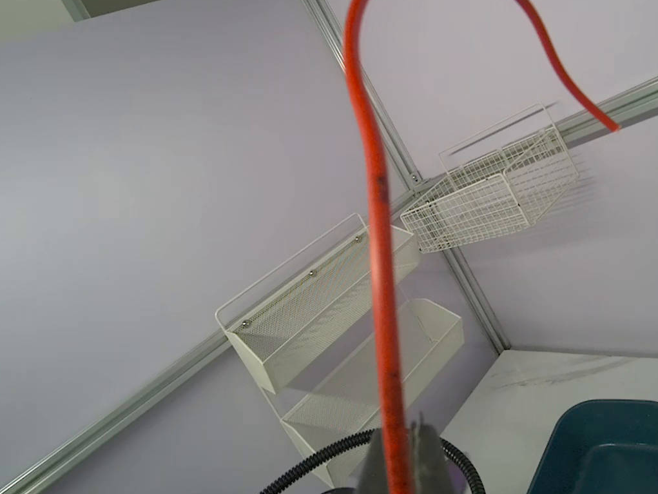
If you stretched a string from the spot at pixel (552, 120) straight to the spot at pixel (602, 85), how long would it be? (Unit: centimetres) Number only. 9.3
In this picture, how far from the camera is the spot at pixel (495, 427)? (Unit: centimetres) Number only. 77.3
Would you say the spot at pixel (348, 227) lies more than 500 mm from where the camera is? Yes.
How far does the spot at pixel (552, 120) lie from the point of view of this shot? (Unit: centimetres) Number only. 61.2
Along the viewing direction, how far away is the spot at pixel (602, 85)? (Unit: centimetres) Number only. 52.7
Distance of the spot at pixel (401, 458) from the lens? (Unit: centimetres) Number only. 7.3
